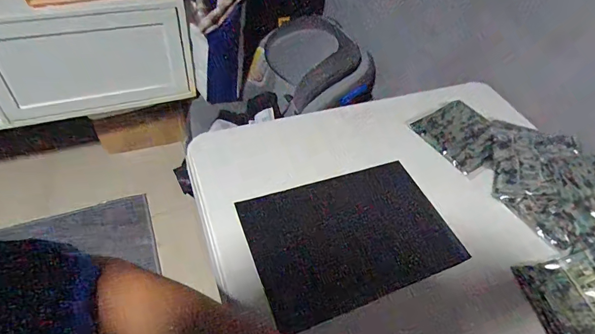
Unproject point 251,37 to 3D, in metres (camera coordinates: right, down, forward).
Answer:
(-0.161, -0.453, 1.310)

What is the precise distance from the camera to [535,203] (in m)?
0.523

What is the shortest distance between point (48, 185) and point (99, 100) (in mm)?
523

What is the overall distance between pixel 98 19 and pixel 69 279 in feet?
3.151

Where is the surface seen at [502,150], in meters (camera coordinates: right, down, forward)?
(0.320, -0.026, 0.587)

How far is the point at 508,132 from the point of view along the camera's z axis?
24.39 inches

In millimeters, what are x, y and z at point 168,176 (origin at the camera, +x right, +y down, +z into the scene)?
(-540, 41, 1573)

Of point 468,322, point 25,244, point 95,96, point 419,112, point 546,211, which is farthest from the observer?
point 95,96

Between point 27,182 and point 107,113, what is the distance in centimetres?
47.7

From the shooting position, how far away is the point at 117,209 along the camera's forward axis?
1.182m

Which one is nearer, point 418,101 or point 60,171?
point 418,101

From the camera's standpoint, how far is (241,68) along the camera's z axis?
1.403 metres

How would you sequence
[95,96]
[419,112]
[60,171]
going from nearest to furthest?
[419,112], [95,96], [60,171]

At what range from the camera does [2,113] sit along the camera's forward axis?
44.86 inches

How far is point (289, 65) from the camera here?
1.304 metres

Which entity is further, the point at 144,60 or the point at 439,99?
the point at 144,60

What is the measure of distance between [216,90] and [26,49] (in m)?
0.575

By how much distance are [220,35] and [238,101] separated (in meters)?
0.299

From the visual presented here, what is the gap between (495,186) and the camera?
550mm

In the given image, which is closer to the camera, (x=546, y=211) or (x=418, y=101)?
(x=546, y=211)

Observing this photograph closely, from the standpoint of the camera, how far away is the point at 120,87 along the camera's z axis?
1.214 metres

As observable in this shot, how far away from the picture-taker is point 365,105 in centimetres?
66.3

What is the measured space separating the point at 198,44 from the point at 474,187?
0.963m
